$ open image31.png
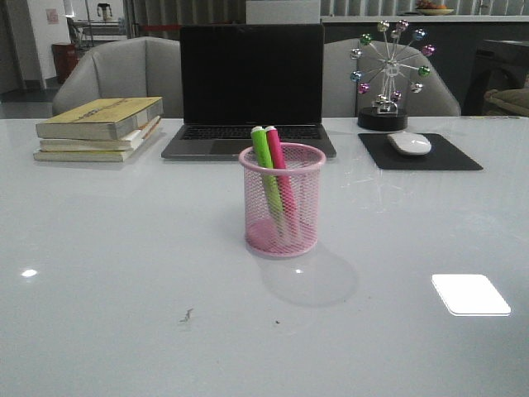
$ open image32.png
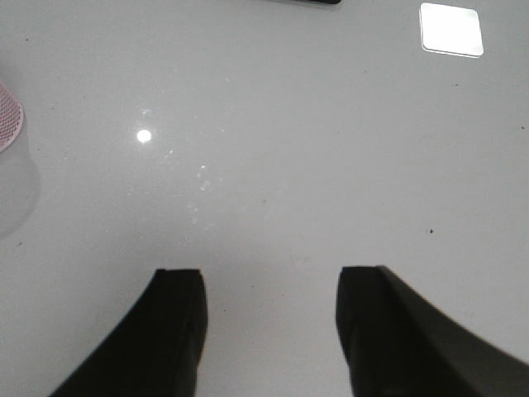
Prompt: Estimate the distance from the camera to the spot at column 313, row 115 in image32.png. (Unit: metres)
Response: about 0.403 meters

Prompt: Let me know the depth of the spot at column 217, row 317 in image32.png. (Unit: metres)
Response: about 0.317 meters

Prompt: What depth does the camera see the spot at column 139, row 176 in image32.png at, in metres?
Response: about 0.361 meters

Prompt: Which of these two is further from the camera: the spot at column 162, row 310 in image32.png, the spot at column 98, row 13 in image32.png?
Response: the spot at column 98, row 13 in image32.png

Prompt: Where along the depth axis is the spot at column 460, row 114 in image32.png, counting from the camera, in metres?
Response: about 0.418 meters

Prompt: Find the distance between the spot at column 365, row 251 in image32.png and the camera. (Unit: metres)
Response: about 0.348 meters

